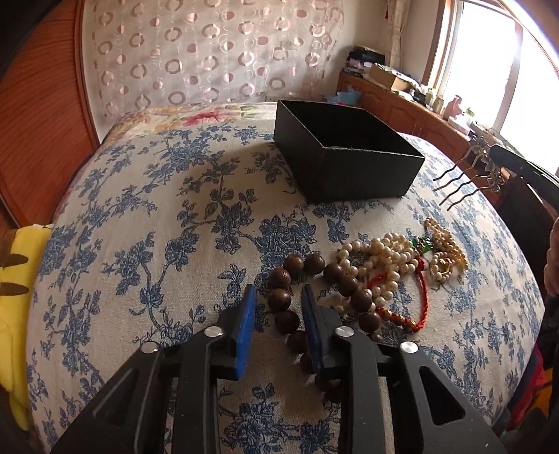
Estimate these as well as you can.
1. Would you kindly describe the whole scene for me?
A table with a blue floral cloth holds an open black box and several strands of beads in brown, cream and red. Black gripper fingers with blue parts reach in from the bottom of the view, and a wire tool with several prongs is held out from the right. Behind the table are a patterned curtain, wooden furniture and a bright window.
2. Measure the straight-line distance from the point at (295, 258) to the spot seen at (157, 209).
12.7 cm
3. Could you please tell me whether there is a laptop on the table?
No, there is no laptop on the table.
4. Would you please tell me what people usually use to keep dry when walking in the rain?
An umbrella or raincoat
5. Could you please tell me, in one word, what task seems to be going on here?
Tidying
